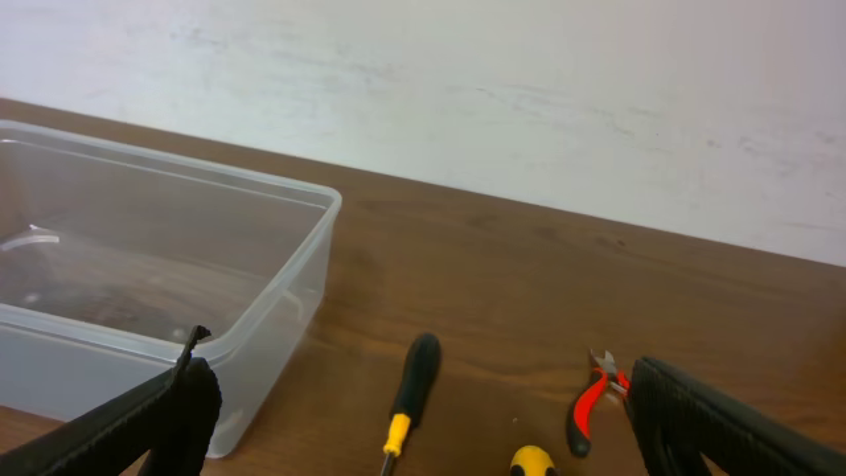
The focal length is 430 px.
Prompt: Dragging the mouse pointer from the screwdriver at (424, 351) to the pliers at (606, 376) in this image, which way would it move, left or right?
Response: right

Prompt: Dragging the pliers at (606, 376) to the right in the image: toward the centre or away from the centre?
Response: away from the centre

